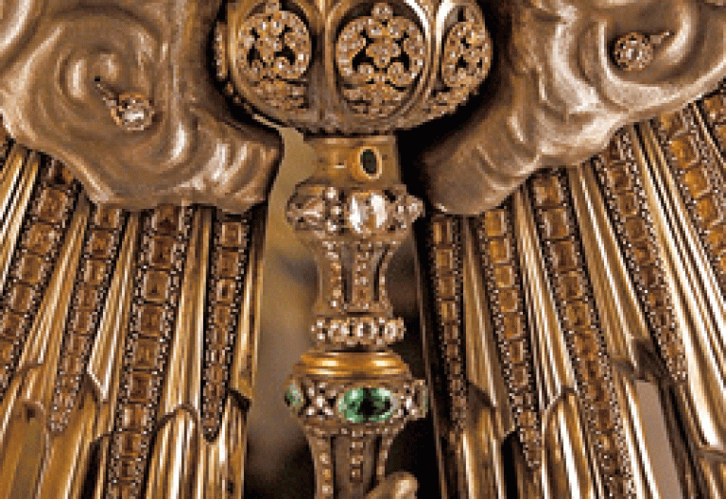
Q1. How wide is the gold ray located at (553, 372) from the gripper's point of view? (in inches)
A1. 0.3

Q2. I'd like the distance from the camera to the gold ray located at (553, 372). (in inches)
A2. 14.5

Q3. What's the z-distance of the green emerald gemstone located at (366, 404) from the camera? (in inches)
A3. 13.1

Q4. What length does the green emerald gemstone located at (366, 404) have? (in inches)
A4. 0.5

